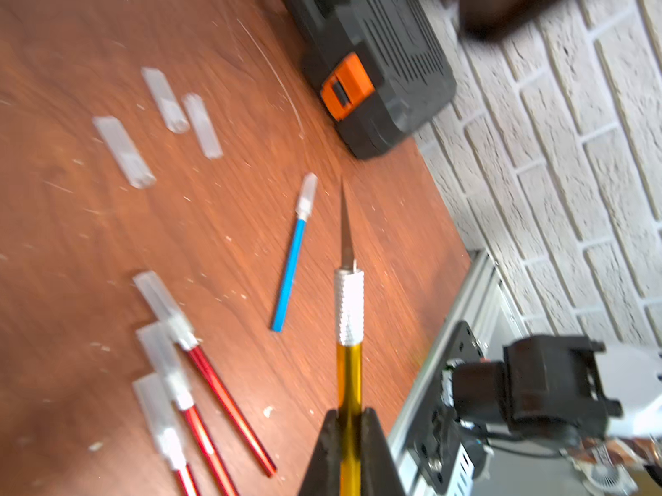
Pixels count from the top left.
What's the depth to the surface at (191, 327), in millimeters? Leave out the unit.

177

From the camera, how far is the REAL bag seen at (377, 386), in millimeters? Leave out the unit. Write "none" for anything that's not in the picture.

none

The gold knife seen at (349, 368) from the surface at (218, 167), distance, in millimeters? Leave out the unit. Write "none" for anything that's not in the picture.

194

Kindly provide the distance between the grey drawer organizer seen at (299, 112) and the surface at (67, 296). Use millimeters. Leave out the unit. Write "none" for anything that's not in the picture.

none

